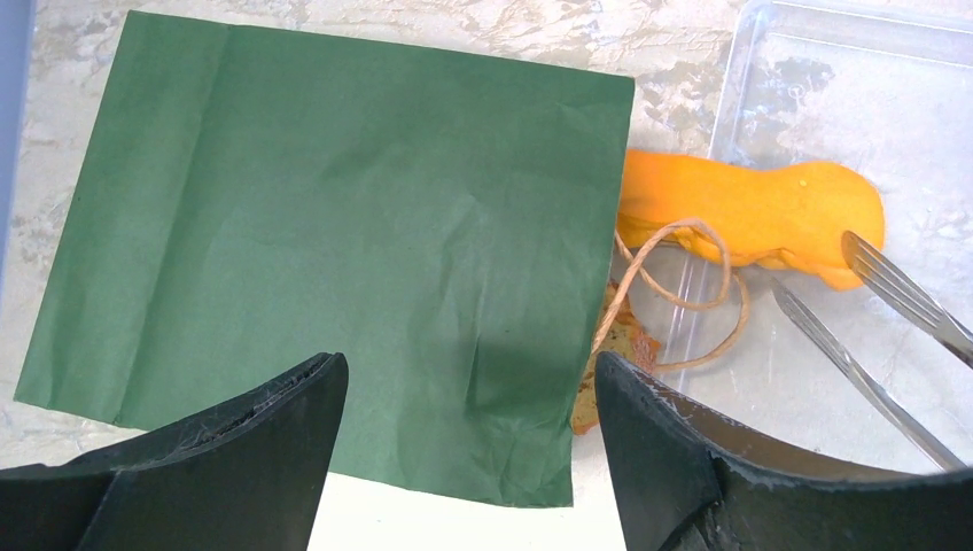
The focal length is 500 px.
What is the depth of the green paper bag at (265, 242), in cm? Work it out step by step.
Physical span ~ 26.6 cm
Opposite edges: (70, 210), (601, 297)
Span in pixels = sqrt((601 - 70)**2 + (297 - 210)**2) = 538 px
Distance from the camera = focal length * physical span / span in pixels = 500 * 26.6 / 538 = 24.7 cm
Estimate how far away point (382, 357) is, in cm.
22.0
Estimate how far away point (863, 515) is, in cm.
4.6
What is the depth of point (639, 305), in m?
0.32
